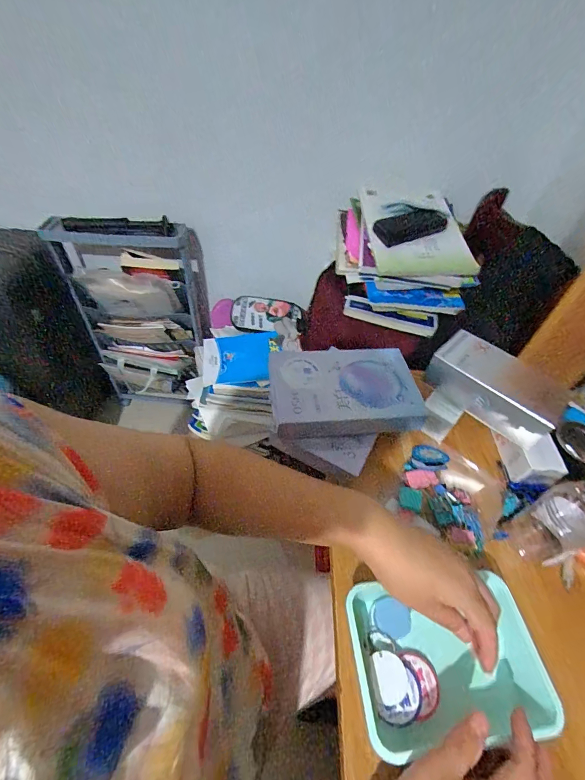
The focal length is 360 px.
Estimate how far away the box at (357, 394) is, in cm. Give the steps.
Opposite edges: (271, 404), (421, 392)
Real span ≈ 21.4 cm
Apparent span = sqrt((421 - 271)^2 + (404 - 392)^2) = 150 px
Depth = focal length * real span / apparent span = 360 * 21.4 / 150 = 51.4 cm
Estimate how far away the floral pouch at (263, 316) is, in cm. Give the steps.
Opposite edges: (230, 313), (304, 317)
Real span ≈ 22.8 cm
Apparent span = sqrt((304 - 230)^2 + (317 - 313)^2) = 74 px
Depth = focal length * real span / apparent span = 360 * 22.8 / 74 = 110.9 cm
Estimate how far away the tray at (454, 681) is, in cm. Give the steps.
Opposite edges: (365, 722), (555, 687)
Real span ≈ 18.7 cm
Apparent span = sqrt((555 - 365)^2 + (722 - 687)^2) = 193 px
Depth = focal length * real span / apparent span = 360 * 18.7 / 193 = 34.9 cm
